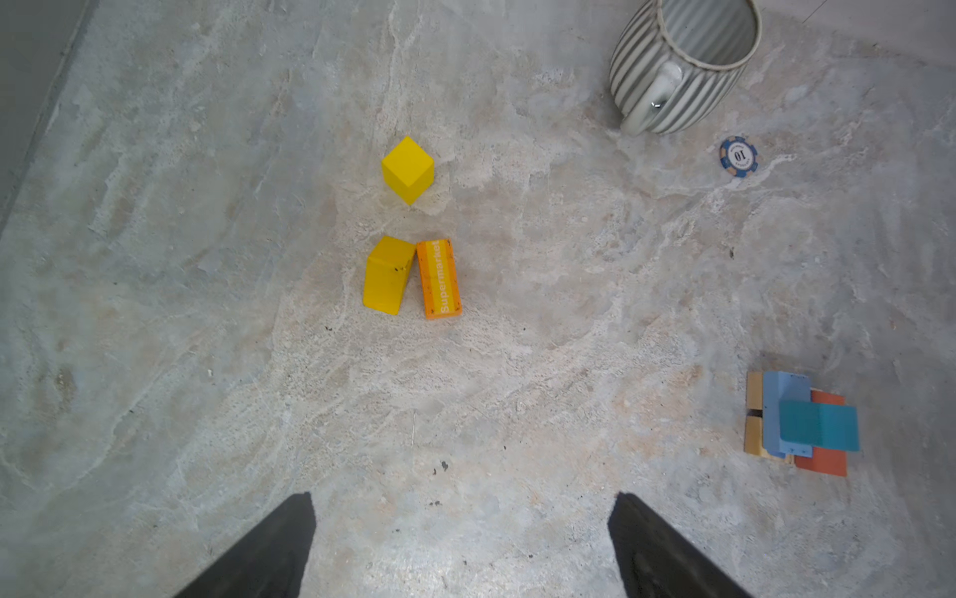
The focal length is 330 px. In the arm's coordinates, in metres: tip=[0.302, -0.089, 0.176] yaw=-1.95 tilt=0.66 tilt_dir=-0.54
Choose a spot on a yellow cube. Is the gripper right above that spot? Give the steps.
Yellow cube: at (409, 168)
Going straight down, the gripper lands at: (432, 430)
Error right in the image ≈ -0.023 m
Error up in the image ≈ 0.187 m
Image right, in the arm's axes = (cos(yaw), sin(yaw)) = (cos(-1.95), sin(-1.95)) = (-0.370, -0.929)
Image up, in the arm's axes = (-sin(yaw), cos(yaw)) = (0.929, -0.370)
Move = error right × image right + error up × image up = -0.023 × (-0.370, -0.929) + 0.187 × (0.929, -0.370) = (0.182, -0.048) m
New position = tip + move = (0.302, -0.089) + (0.182, -0.048) = (0.484, -0.137) m
Length of the move = √(0.182² + (-0.048)²) = 0.188 m
Lined up (within 0.02 m)? 0.188 ≥ 0.02, so no
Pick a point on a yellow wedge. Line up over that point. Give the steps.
Yellow wedge: at (387, 274)
Going straight down, the gripper lands at: (432, 430)
Error right in the image ≈ -0.037 m
Error up in the image ≈ 0.109 m
Image right, in the arm's axes = (cos(yaw), sin(yaw)) = (cos(-1.95), sin(-1.95)) = (-0.370, -0.929)
Image up, in the arm's axes = (-sin(yaw), cos(yaw)) = (0.929, -0.370)
Move = error right × image right + error up × image up = -0.037 × (-0.370, -0.929) + 0.109 × (0.929, -0.370) = (0.115, -0.006) m
New position = tip + move = (0.302, -0.089) + (0.115, -0.006) = (0.417, -0.095) m
Length of the move = √(0.115² + (-0.006)²) = 0.115 m
Already lined up (within 0.02 m)? 0.115 ≥ 0.02, so no
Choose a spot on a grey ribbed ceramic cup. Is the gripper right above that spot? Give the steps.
Grey ribbed ceramic cup: at (682, 68)
Going straight down, the gripper lands at: (432, 430)
Error right in the image ≈ 0.181 m
Error up in the image ≈ 0.252 m
Image right, in the arm's axes = (cos(yaw), sin(yaw)) = (cos(-1.95), sin(-1.95)) = (-0.370, -0.929)
Image up, in the arm's axes = (-sin(yaw), cos(yaw)) = (0.929, -0.370)
Move = error right × image right + error up × image up = 0.181 × (-0.370, -0.929) + 0.252 × (0.929, -0.370) = (0.167, -0.261) m
New position = tip + move = (0.302, -0.089) + (0.167, -0.261) = (0.469, -0.350) m
Length of the move = √(0.167² + (-0.261)²) = 0.310 m
Lined up (within 0.02 m)? 0.310 ≥ 0.02, so no
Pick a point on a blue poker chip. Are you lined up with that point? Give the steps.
Blue poker chip: at (738, 156)
Going straight down, the gripper lands at: (432, 430)
Error right in the image ≈ 0.299 m
Error up in the image ≈ 0.240 m
Image right, in the arm's axes = (cos(yaw), sin(yaw)) = (cos(-1.95), sin(-1.95)) = (-0.370, -0.929)
Image up, in the arm's axes = (-sin(yaw), cos(yaw)) = (0.929, -0.370)
Move = error right × image right + error up × image up = 0.299 × (-0.370, -0.929) + 0.240 × (0.929, -0.370) = (0.112, -0.367) m
New position = tip + move = (0.302, -0.089) + (0.112, -0.367) = (0.414, -0.456) m
Length of the move = √(0.112² + (-0.367)²) = 0.384 m
Lined up (within 0.02 m)? 0.384 ≥ 0.02, so no
